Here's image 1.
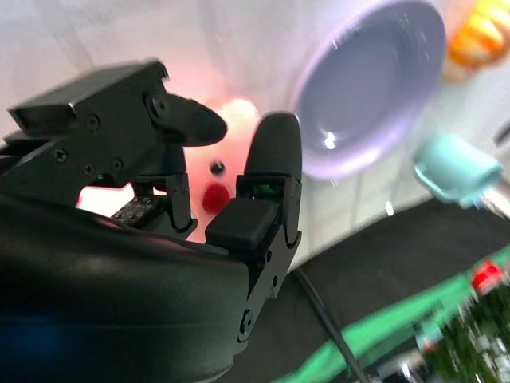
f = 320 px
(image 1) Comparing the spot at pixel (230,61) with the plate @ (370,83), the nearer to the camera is the spot at pixel (230,61).
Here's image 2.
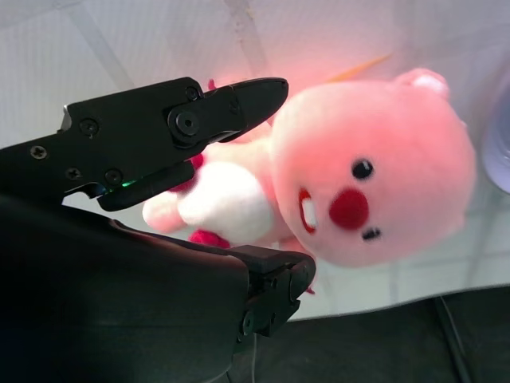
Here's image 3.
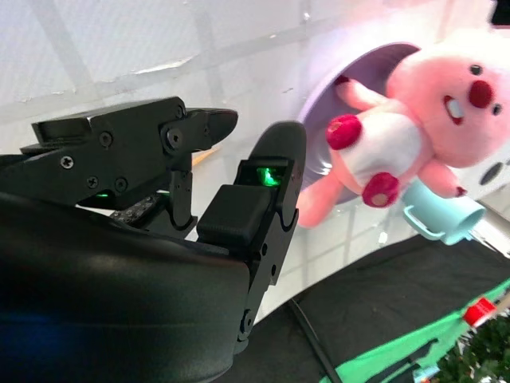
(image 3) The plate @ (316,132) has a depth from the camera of 33.7 cm.
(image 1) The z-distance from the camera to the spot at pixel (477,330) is 353.9 cm.
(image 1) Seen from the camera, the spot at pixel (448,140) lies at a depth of 47.2 cm.
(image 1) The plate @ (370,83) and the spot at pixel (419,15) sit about 7.8 cm from each other.
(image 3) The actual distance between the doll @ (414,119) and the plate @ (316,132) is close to 10.0 cm.
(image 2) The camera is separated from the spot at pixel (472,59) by 19.9 cm.
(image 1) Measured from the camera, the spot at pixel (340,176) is 38.2 cm away.
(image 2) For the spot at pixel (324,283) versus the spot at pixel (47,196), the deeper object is the spot at pixel (324,283).
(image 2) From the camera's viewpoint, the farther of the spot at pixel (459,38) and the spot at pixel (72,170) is the spot at pixel (459,38).
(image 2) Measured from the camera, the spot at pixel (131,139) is 8.0 cm away.
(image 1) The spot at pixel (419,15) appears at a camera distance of 28.3 cm.
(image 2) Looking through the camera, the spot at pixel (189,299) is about 7.2 cm away.
